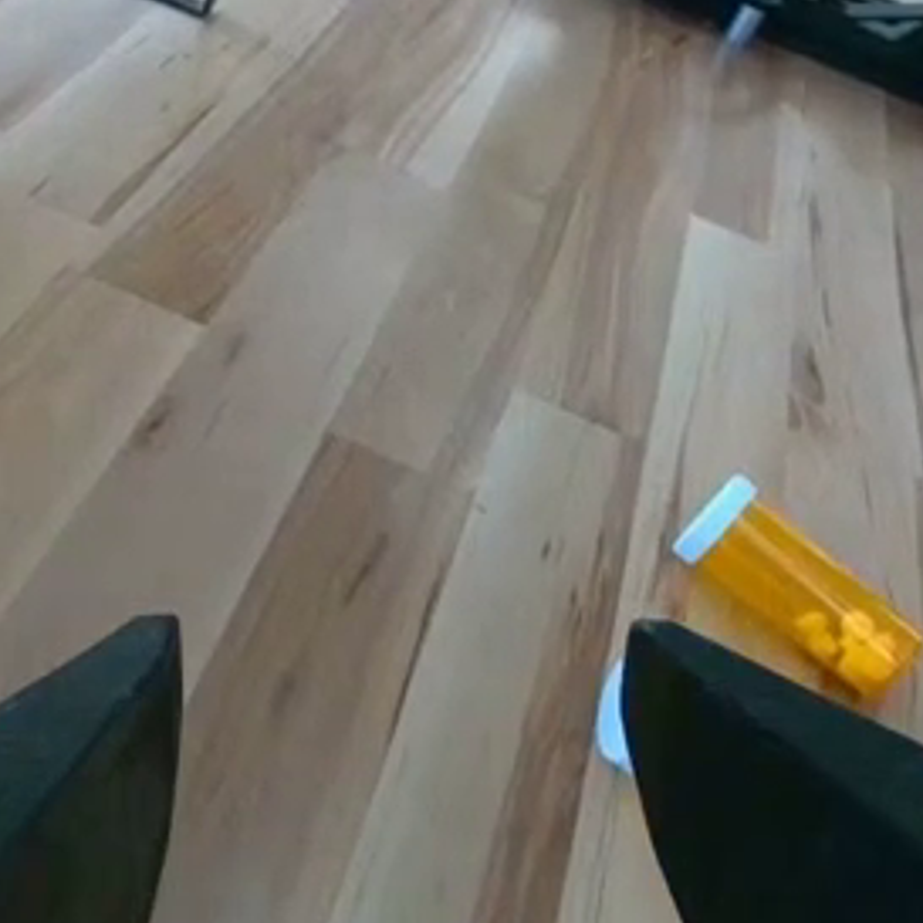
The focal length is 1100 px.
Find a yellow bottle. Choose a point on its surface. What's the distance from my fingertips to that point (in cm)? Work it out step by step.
Where the fingertips would meet: at (426, 674), depth ≈ 11.0 cm
Yellow bottle: at (742, 542), depth ≈ 28.2 cm
Ahead = object depth - fingertip depth = 28.2 - 11.0 = 17.2 cm
Right of the fingertips ≈ 9.7 cm
Down from the fingertips ≈ -0.4 cm
Distance = √(ahead² + right² + down²) = √(17.2² + 9.7² + (-0.4)²) = 19.8 cm
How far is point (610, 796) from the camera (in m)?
0.25
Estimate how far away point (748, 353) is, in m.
0.37
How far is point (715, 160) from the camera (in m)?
0.46
